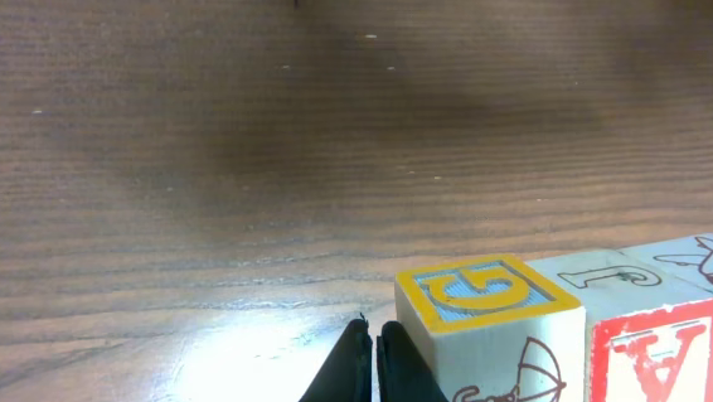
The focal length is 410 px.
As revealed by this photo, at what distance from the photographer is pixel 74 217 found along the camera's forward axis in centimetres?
17.2

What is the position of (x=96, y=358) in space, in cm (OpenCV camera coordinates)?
(-10.7, 6.5, 17.2)

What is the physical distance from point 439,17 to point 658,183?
0.529ft

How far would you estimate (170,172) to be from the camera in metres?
0.179

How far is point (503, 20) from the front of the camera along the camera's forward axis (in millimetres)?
211

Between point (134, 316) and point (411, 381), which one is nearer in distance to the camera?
point (411, 381)

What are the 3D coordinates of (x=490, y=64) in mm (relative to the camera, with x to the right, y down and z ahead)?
(70, -71, 209)

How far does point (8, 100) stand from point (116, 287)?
0.086 m

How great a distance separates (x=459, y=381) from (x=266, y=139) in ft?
0.456

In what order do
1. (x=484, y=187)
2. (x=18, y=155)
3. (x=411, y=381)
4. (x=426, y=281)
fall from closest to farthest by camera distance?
(x=411, y=381), (x=426, y=281), (x=18, y=155), (x=484, y=187)

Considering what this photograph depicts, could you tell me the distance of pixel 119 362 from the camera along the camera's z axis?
17.4 cm

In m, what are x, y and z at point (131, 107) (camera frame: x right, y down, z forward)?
(-0.095, -0.039, 0.176)

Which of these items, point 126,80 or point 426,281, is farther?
point 126,80

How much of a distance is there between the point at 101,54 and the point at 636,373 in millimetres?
214

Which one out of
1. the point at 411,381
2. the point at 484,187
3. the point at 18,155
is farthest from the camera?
the point at 484,187

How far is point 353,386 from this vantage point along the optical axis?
0.065 meters

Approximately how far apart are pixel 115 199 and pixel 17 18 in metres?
0.081

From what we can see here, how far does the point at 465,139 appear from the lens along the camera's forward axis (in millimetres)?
206

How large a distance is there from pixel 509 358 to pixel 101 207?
0.168 metres

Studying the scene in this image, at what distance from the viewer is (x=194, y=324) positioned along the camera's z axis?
180 millimetres

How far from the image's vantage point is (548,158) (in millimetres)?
215

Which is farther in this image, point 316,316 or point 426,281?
point 316,316

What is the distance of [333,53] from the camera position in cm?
19.3
